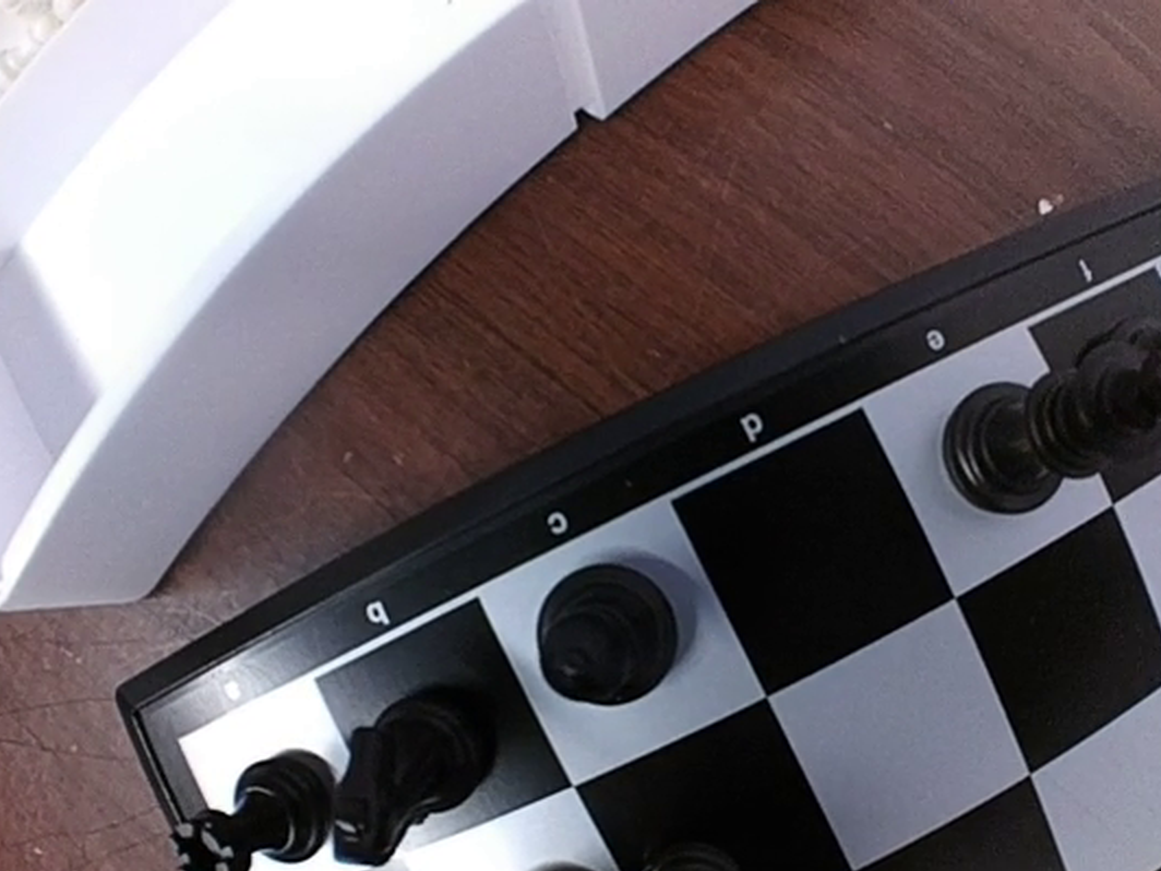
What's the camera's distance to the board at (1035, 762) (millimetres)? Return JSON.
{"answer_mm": 103}
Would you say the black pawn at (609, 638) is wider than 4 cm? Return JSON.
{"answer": false}
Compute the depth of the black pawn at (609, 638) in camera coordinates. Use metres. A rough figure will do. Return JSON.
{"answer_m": 0.10}
